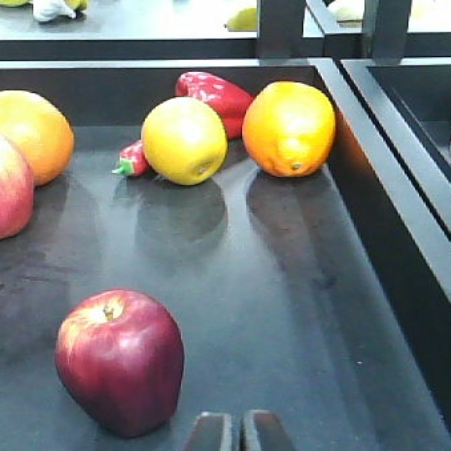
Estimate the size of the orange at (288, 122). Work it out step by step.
Physical size ≈ 9.3 cm
Endpoints: (288, 81), (288, 176)
Apparent size = 176 − 81 = 95 px
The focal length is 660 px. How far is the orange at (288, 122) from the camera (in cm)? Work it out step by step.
Depth = focal length × physical size / apparent size = 660 × 9.3 / 95 = 64.6 cm
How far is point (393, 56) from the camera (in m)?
0.776
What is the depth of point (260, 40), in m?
0.777
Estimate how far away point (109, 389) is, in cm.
36.2
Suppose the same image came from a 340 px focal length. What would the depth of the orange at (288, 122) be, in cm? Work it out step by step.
Depth = focal length × physical size / apparent size = 340 × 9.3 / 95 = 33.3 cm
